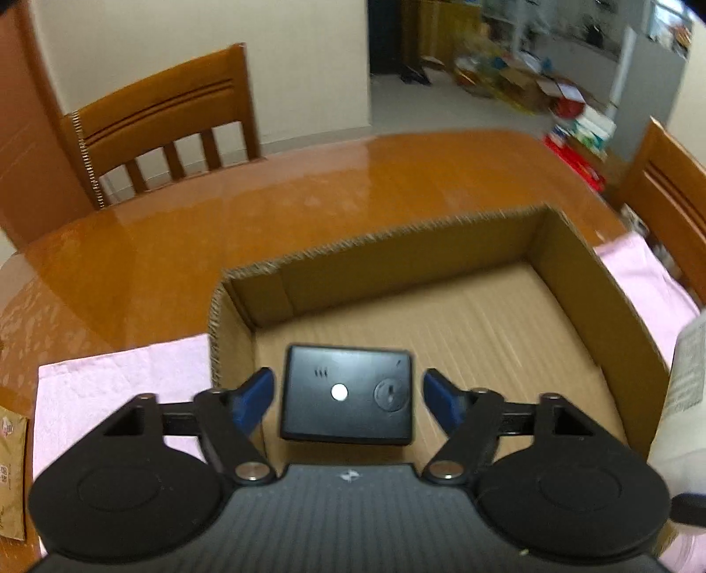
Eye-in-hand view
> Give a pixel on a pink cloth, and its distance along the optical axis in meters.
(119, 375), 0.221 meters
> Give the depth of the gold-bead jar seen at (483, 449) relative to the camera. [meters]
I can't answer that: there isn't a gold-bead jar in the photo.
> Let me check the distance from pixel (291, 109) to pixel (323, 74). [meters]
0.275 meters
> Pixel (222, 232) is how far from the camera, in meters?
0.315 meters
